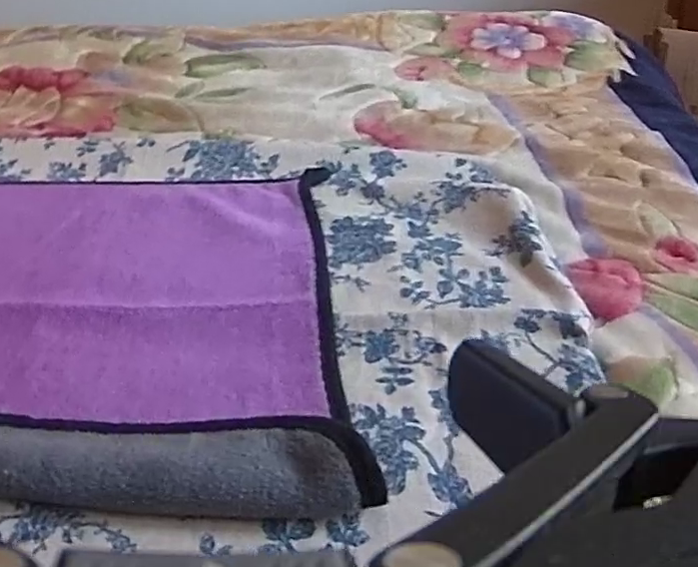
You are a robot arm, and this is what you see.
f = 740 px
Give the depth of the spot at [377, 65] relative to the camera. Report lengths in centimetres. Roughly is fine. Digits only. 87
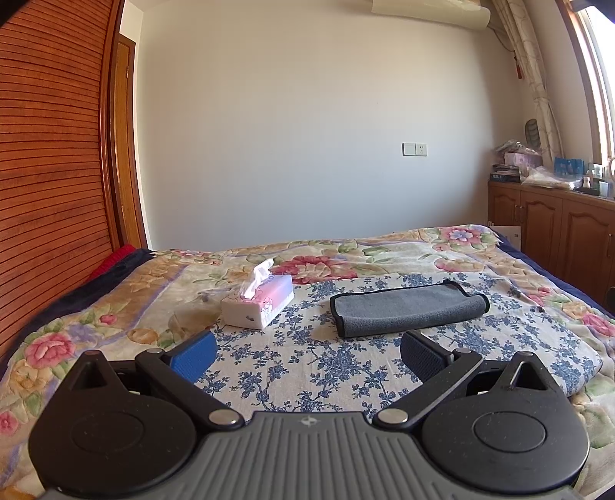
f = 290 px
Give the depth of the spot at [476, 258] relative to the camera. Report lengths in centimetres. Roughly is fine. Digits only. 85
